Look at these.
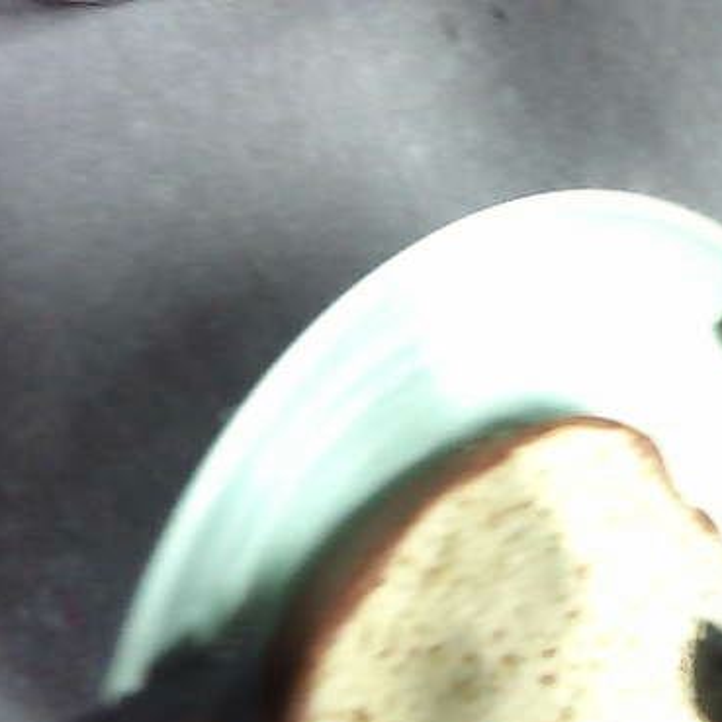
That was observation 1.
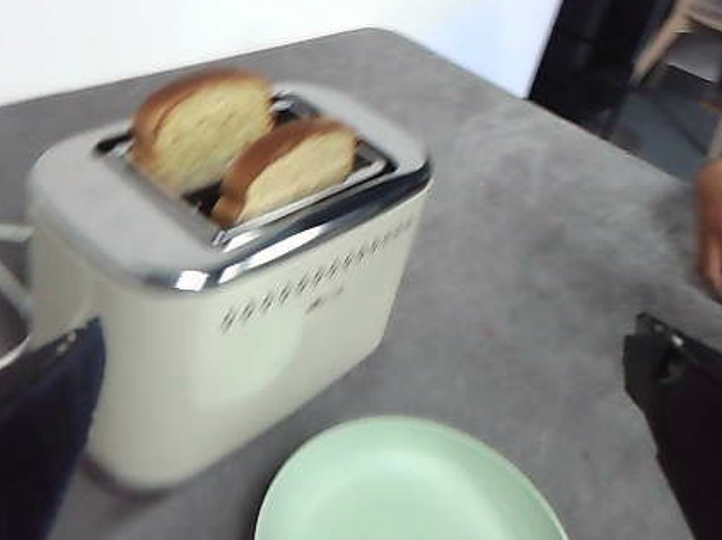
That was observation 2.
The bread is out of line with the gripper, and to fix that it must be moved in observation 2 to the right.
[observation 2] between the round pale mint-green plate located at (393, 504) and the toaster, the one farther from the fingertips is the round pale mint-green plate.
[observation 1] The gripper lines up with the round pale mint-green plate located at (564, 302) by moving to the right.
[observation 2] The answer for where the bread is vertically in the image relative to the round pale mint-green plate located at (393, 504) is up.
